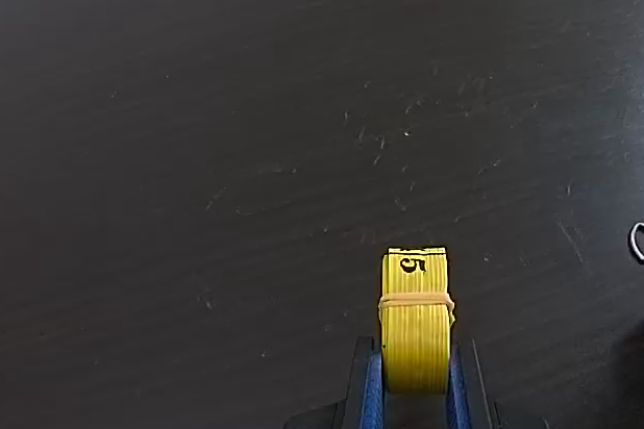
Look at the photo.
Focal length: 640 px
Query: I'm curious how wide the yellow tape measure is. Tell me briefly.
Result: Best guess: 13 millimetres.
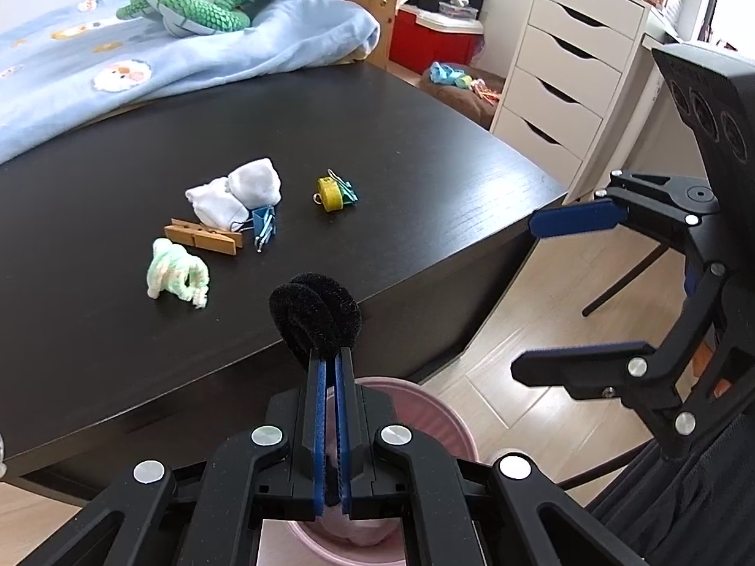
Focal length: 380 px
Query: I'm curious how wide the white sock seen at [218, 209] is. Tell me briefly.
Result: Best guess: 30 millimetres.
